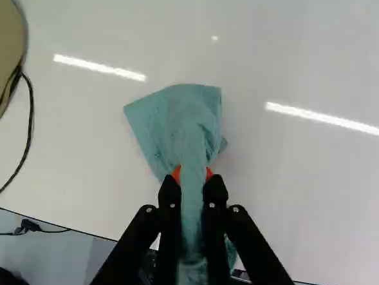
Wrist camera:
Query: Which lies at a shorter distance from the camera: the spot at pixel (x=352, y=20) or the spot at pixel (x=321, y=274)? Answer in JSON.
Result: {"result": "spot at pixel (x=321, y=274)"}
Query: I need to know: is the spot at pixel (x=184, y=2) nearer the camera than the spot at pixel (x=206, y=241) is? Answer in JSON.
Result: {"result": false}
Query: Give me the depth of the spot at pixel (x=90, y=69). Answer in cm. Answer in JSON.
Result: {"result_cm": 25.3}
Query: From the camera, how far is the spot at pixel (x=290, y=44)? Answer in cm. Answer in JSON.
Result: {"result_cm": 24.4}
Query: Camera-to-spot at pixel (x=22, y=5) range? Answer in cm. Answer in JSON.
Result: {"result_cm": 27.2}
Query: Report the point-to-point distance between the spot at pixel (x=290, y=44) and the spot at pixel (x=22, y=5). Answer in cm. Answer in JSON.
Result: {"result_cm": 49.0}
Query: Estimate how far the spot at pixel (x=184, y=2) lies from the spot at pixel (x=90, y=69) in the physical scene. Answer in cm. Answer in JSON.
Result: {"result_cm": 19.3}
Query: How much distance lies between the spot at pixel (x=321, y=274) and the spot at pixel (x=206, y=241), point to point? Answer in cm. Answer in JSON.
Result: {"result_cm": 24.8}
